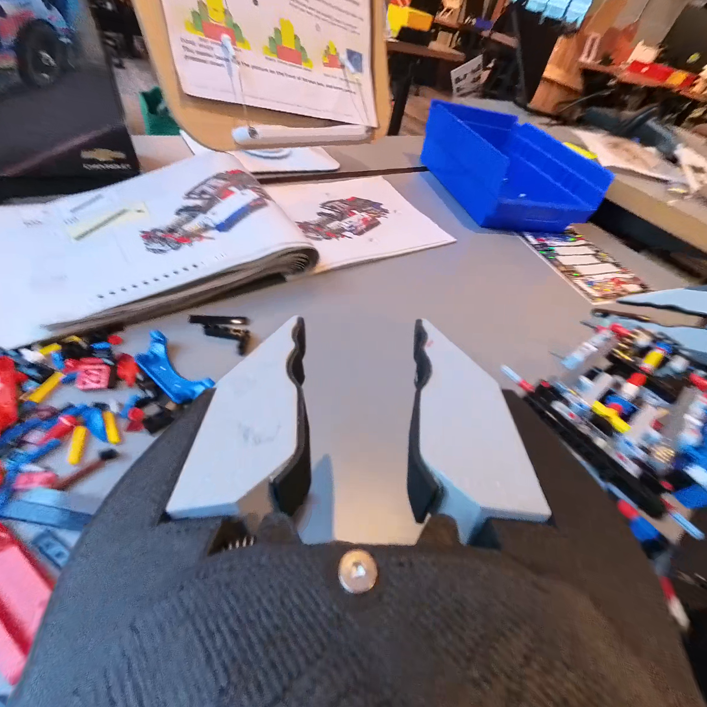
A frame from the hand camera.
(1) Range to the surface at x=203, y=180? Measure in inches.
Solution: Approximately 13.7 in.
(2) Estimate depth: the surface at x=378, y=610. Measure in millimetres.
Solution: 46 mm or so.
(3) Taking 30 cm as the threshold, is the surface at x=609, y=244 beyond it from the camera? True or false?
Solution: true
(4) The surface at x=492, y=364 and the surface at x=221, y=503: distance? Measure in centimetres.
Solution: I get 30.3 cm.
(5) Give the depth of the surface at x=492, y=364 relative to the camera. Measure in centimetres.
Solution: Close to 31.7 cm.
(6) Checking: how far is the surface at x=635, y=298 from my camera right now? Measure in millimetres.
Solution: 383 mm or so.
